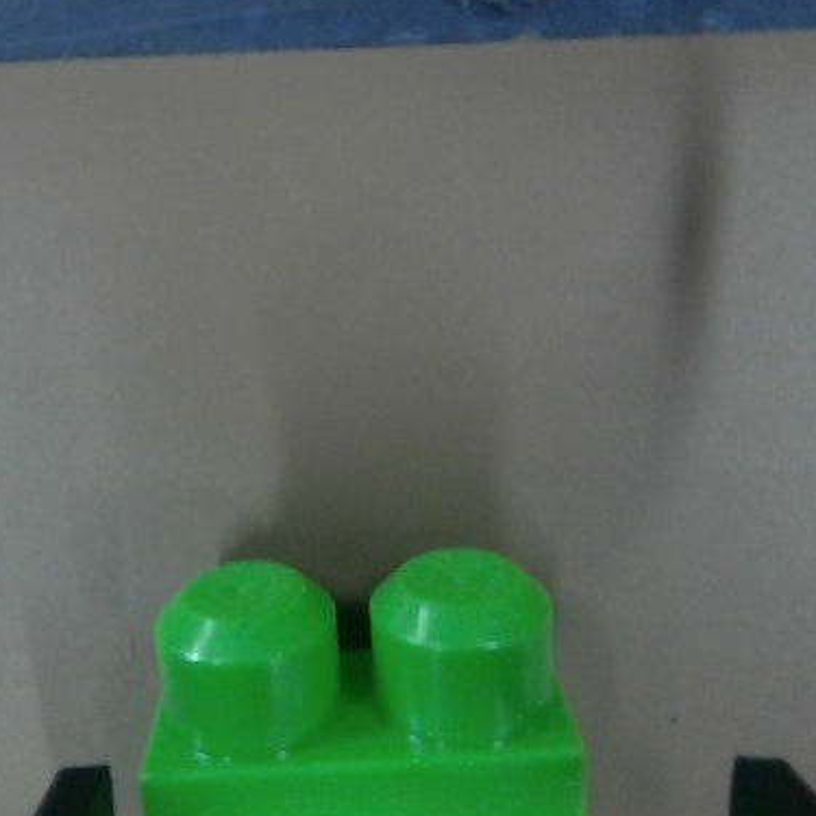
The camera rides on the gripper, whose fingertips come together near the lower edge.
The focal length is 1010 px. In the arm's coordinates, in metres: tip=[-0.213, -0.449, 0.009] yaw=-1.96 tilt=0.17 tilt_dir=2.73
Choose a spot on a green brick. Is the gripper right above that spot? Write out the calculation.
Green brick: pixel (364, 814)
Spot straight below the gripper: (418, 793)
Offset right in the image ≈ -0.009 m
Offset up in the image ≈ 0.007 m (measured parallel to the ground, though from here the point appears below the landing spot)
Image right, in the arm's axes = (cos(yaw), sin(yaw)) = (cos(-1.96), sin(-1.96)) = (-0.379, -0.925)
Image up, in the arm's axes = (-sin(yaw), cos(yaw)) = (0.925, -0.379)
Move = offset right × image right + offset up × image up = -0.009 × (-0.379, -0.925) + 0.007 × (0.925, -0.379) = (0.010, 0.006) m
Goal = tip + move = (-0.213, -0.449) + (0.010, 0.006) = (-0.203, -0.443) m
Distance to move = √(0.010² + 0.006²) = 0.012 m
Lined up (within 0.02 m)? 0.012 < 0.02, so yes
